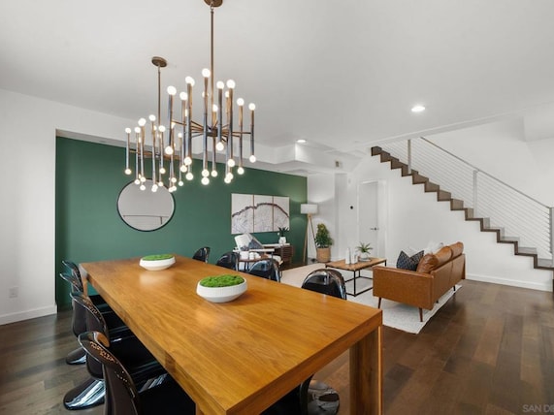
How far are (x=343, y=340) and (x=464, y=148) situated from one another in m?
6.27

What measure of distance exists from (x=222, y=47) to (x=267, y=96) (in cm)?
99

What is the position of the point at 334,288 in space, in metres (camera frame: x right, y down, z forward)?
(0.43, 0.60, 1.89)

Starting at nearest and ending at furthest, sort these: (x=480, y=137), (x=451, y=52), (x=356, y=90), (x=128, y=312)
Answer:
(x=128, y=312)
(x=451, y=52)
(x=356, y=90)
(x=480, y=137)

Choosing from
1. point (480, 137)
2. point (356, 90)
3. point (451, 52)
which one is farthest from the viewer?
point (480, 137)

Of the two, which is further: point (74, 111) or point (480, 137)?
point (480, 137)

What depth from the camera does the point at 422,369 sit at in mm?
2141

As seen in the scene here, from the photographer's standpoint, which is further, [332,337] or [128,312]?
[128,312]

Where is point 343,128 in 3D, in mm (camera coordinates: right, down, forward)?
(1103, -1284, 4192)

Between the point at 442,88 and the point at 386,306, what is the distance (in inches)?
112

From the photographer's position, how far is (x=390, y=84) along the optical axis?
2753mm

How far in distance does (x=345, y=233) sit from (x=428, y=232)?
6.53 feet

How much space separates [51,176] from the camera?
3417mm

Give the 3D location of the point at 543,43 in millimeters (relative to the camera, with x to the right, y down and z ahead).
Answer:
(2129, -1307, 1994)

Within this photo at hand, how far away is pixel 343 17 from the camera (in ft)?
5.99

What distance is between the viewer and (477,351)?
2400 mm

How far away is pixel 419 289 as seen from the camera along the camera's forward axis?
306 cm

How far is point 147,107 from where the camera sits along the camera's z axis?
3470mm

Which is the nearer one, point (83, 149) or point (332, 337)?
point (332, 337)

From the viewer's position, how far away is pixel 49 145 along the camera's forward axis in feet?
11.2

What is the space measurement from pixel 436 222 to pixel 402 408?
4.72 meters

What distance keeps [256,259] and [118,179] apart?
261 centimetres

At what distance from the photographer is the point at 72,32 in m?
2.05
